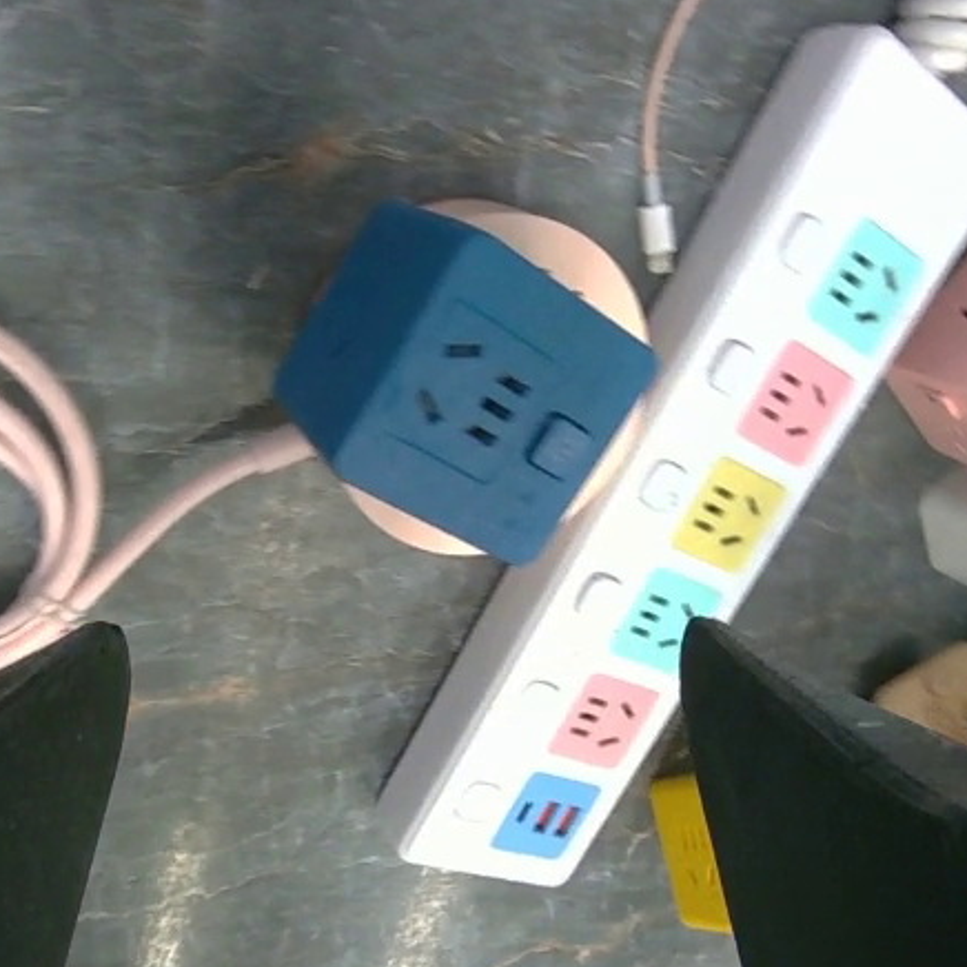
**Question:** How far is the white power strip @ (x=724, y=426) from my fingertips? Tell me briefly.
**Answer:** The fingertips are 19.1 cm from the white power strip @ (x=724, y=426).

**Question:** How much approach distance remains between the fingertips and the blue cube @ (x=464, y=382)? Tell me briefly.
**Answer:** About 6.9 cm along the axis.

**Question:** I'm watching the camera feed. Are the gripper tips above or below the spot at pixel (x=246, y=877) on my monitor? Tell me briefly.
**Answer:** In the picture, the gripper tips are above the spot at pixel (x=246, y=877).

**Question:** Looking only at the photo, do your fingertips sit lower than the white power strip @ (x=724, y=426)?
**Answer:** Yes.

